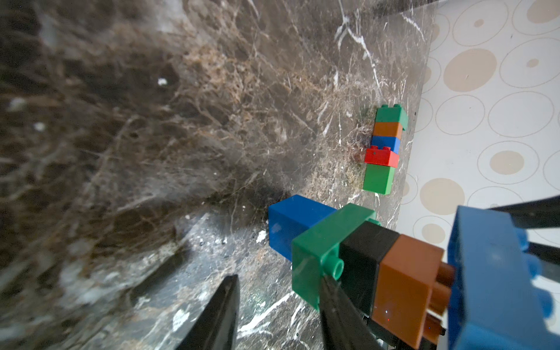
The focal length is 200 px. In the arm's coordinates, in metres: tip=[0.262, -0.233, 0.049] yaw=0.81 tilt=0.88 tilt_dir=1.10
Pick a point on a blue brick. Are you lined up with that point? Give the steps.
Blue brick: at (294, 214)
Spot straight below the gripper: (227, 251)
Error right in the picture ~ 0.038 m
Error up in the picture ~ 0.017 m
Picture right, in the arm's axes = (cos(yaw), sin(yaw)) = (cos(0.81), sin(0.81)) = (0.689, 0.724)
Picture up, in the arm's axes = (-sin(yaw), cos(yaw)) = (-0.724, 0.689)
Move = error right * picture right + error up * picture up = 0.038 * (0.689, 0.724) + 0.017 * (-0.724, 0.689) = (0.014, 0.039) m
Goal = tip + move = (0.262, -0.233) + (0.014, 0.039) = (0.276, -0.194) m
Distance to move = sqrt(0.014**2 + 0.039**2) = 0.041 m
Lined up (within 0.02 m)? 0.041 >= 0.02, so no
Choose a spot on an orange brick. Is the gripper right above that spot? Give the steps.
Orange brick: at (383, 129)
Spot straight below the gripper: (227, 251)
Error right in the picture ~ 0.260 m
Error up in the picture ~ 0.063 m
Picture right, in the arm's axes = (cos(yaw), sin(yaw)) = (cos(0.81), sin(0.81)) = (0.689, 0.724)
Picture up, in the arm's axes = (-sin(yaw), cos(yaw)) = (-0.724, 0.689)
Move = error right * picture right + error up * picture up = 0.260 * (0.689, 0.724) + 0.063 * (-0.724, 0.689) = (0.134, 0.232) m
Goal = tip + move = (0.262, -0.233) + (0.134, 0.232) = (0.396, -0.001) m
Distance to move = sqrt(0.134**2 + 0.232**2) = 0.268 m
Lined up (within 0.02 m)? 0.268 >= 0.02, so no
